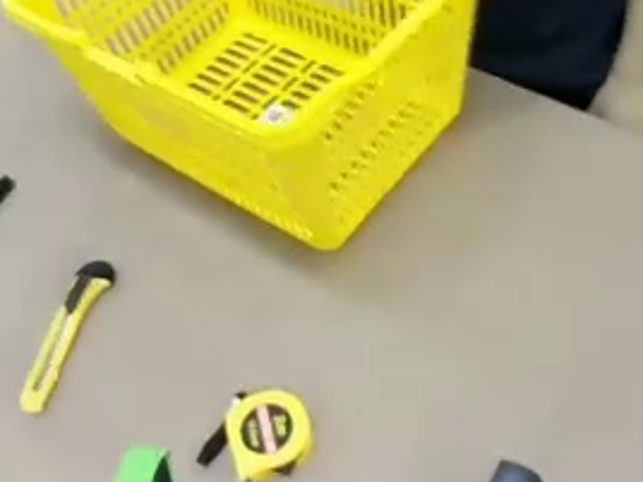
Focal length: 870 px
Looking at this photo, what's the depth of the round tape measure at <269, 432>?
I'd say 60.0 cm.
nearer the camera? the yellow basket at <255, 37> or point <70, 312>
Looks like point <70, 312>.
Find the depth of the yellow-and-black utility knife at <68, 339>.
69.9 cm or so.
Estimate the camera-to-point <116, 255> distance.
It's roughly 74.9 cm from the lens.
